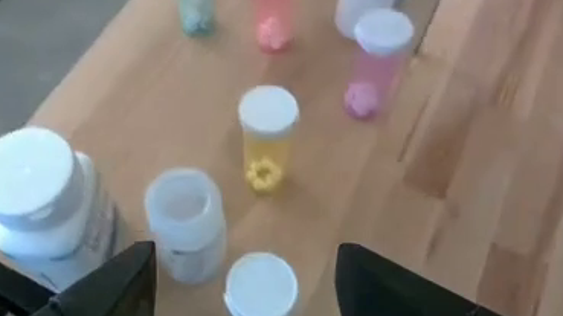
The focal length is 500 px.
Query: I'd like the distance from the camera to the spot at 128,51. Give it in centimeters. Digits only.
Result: 32.2
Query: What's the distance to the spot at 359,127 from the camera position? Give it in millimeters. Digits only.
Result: 297
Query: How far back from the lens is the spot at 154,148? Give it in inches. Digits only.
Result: 11.0
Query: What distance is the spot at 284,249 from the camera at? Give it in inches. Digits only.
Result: 10.0
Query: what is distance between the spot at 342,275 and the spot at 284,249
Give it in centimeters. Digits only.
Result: 15.2
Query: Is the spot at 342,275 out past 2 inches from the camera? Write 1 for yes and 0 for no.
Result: 1
